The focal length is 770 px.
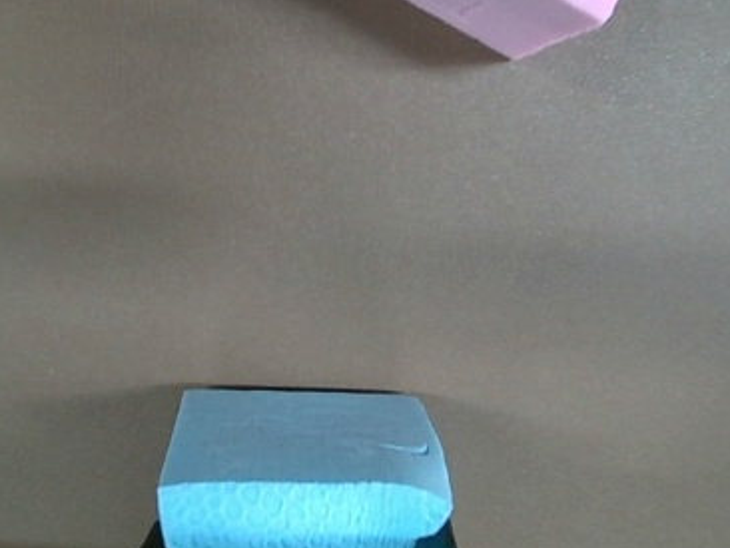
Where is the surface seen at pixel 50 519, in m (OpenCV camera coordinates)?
(-0.084, 0.065, 0.203)

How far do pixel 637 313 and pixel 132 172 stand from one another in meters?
0.137

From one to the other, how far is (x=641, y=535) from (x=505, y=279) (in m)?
0.085

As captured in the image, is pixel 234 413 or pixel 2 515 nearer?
pixel 234 413

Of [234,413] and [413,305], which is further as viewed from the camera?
[413,305]

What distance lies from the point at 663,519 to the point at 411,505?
112 millimetres

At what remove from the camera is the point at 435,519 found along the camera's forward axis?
0.470 ft

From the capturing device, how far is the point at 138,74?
188 millimetres

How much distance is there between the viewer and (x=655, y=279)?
0.683 feet

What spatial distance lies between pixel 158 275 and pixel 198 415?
0.044 meters

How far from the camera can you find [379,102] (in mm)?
194

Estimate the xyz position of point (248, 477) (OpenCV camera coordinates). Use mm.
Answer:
(-21, 37, 140)

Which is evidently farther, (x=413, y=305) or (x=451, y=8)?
(x=413, y=305)

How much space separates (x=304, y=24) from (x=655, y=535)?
170mm

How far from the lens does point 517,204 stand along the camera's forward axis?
20.2cm

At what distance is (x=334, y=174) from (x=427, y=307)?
43 millimetres

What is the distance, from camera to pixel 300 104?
0.631 feet

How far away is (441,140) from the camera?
19.7 centimetres

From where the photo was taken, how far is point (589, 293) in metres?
0.207

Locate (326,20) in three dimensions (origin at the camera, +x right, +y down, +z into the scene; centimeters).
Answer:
(-1.0, -6.2, 19.0)

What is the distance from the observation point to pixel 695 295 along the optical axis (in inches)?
8.27
